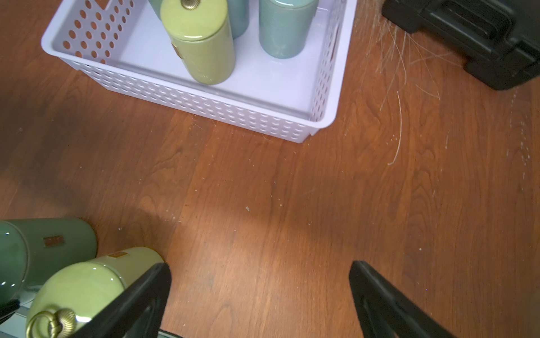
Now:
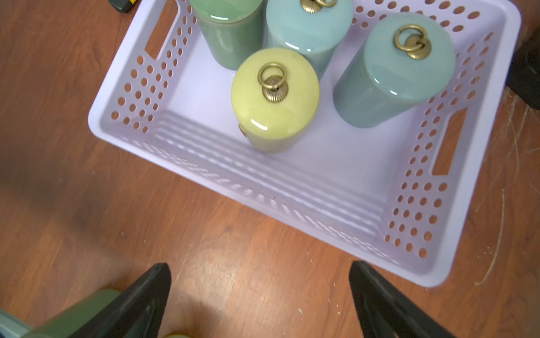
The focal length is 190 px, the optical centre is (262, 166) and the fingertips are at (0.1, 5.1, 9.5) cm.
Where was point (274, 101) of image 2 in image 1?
[191, 8]
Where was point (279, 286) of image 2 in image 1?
[227, 191]
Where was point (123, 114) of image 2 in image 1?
[74, 46]
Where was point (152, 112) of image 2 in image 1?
[104, 57]
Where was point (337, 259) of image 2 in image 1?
[274, 162]
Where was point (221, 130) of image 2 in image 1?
[169, 72]
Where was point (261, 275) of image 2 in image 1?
[210, 184]
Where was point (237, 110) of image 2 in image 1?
[167, 27]
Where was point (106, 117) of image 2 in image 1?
[58, 42]
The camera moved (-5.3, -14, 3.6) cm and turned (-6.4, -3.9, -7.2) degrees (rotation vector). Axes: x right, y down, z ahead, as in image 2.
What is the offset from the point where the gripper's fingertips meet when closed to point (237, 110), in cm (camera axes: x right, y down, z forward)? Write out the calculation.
In image 1: (167, 27)
Lens distortion: small
Corrected for the turn = (167, 27) rotated by (6.4, 3.9, 7.2) degrees = (195, -15)
Disparity in y = -15 − 110 = -125 px
Pixels from centre = -15 − 166 = -181 px
Depth = (focal length × move down − pixels from centre × move ahead) / disparity = (190 × (-14) − (-181) × 3.6) / (-125) = (-2660 − (-651.6)) / (-125) = -2008.4 / (-125) = 16.1 cm
Right of the camera ≈ -2.1 cm
Down from the camera ≈ -4.4 cm
Offset = (right, down, depth) − fingertips = (-2.1, -4.4, 16.1) − (0.1, 5.1, 9.5) = (-2.2, -9.5, 6.6) cm
Between the fingers? no
